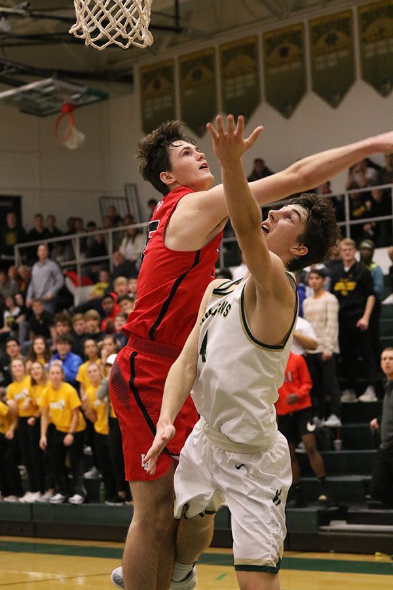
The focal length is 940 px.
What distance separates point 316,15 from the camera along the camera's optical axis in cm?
1858

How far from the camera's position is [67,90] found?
607 inches

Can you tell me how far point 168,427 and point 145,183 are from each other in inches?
732

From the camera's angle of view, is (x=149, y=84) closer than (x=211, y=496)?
No

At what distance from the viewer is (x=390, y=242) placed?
14.8 meters

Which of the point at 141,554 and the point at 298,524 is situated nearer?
the point at 141,554

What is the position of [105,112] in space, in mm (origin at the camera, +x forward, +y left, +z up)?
(23219, 2234, 4492)

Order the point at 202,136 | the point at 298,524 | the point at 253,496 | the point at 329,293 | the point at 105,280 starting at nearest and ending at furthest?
the point at 253,496
the point at 298,524
the point at 329,293
the point at 105,280
the point at 202,136

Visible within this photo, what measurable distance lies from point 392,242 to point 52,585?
9250 millimetres

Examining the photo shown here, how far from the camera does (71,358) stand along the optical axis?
1168cm

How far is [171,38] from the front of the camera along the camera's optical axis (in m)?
20.4

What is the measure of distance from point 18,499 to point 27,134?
12859mm

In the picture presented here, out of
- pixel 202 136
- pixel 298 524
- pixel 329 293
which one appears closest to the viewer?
pixel 298 524

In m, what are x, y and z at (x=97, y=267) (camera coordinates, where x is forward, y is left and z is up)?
(18.81, 1.98, 0.56)

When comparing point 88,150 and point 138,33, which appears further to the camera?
point 88,150

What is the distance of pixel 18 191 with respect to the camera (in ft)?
73.0

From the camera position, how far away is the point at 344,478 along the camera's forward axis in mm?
9367

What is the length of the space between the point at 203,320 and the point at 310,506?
5665 millimetres

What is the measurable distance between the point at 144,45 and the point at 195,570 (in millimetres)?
2805

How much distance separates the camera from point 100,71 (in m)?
22.3

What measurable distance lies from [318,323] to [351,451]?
4.64 ft

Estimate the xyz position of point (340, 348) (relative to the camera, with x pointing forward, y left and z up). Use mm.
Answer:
(10883, -1667, -616)

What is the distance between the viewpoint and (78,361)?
1166 cm
